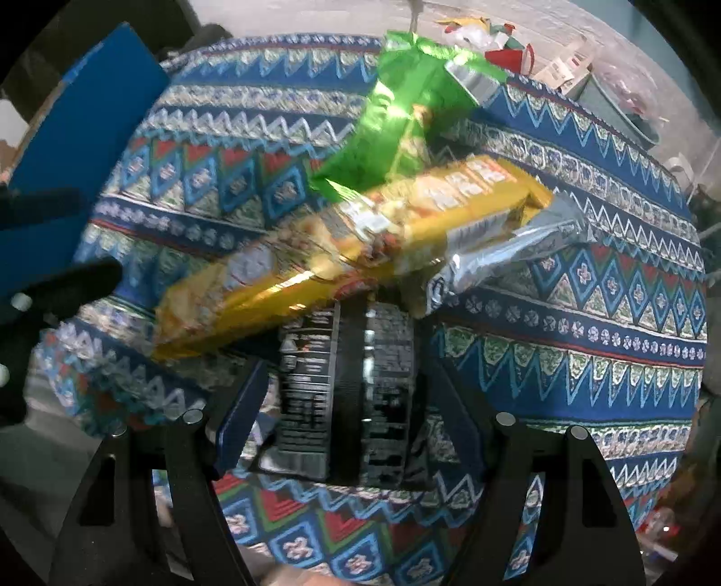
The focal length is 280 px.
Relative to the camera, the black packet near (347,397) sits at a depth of 112 mm.
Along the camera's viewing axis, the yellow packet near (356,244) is 108 mm out.
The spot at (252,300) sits 112 mm from the camera.
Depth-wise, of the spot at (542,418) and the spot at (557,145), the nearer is the spot at (542,418).
